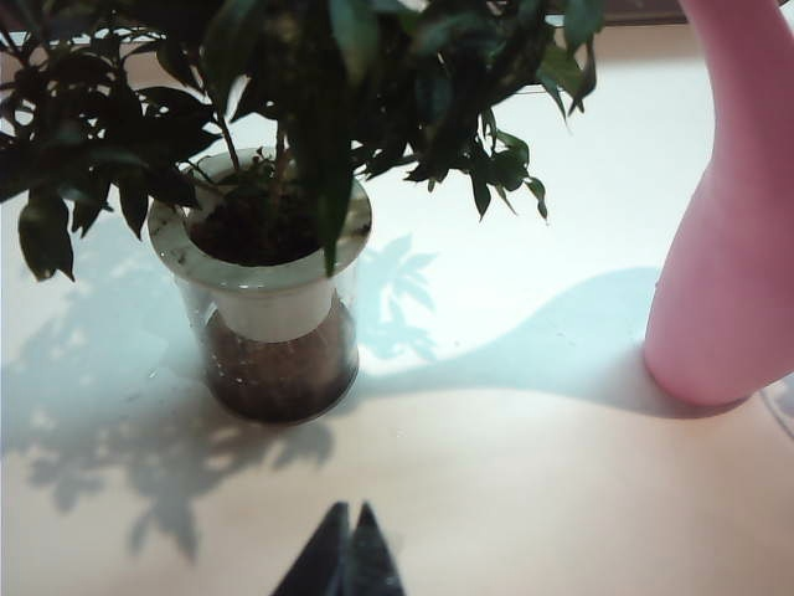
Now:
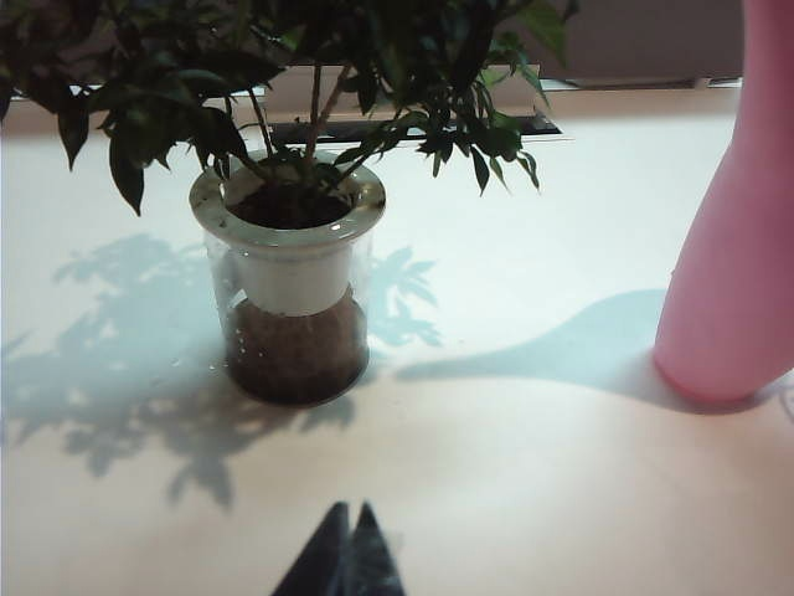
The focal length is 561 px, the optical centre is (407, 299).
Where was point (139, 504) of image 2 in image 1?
[109, 545]
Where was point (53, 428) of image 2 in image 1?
[19, 454]
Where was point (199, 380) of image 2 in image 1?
[174, 397]
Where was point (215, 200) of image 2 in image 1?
[176, 224]
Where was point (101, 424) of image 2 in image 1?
[69, 449]
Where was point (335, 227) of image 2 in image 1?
[310, 264]
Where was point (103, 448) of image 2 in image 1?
[69, 480]
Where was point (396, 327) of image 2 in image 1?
[387, 335]
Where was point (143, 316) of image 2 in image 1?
[114, 319]
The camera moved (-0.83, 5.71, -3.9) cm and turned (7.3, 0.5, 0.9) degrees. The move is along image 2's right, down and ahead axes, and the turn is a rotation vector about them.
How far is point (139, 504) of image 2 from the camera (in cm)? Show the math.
In image 1: (109, 545)
Lens distortion: small
With the camera's turn undone = (109, 545) rotated by (-7.3, -0.5, -0.9) degrees = (87, 642)
Shift in y = 642 - 504 = 138 px
Pixels from centre = 642 - 299 = 343 px
Depth = (focal length * move down - pixels from centre * move ahead) / shift = (561 * 5.71 - 343 * (-3.9)) / 138 = (3203.31 - (-1337.7)) / 138 = 4541.01 / 138 = 32.9 cm
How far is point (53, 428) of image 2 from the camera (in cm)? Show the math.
In image 1: (19, 454)
Lens distortion: small
With the camera's turn undone = (19, 454) rotated by (-7.3, -0.5, -0.9) degrees = (-3, 542)
Shift in y = 542 - 428 = 114 px
Pixels from centre = 542 - 299 = 243 px
Depth = (focal length * move down - pixels from centre * move ahead) / shift = (561 * 5.71 - 243 * (-3.9)) / 114 = (3203.31 - (-947.7)) / 114 = 4151.01 / 114 = 36.4 cm
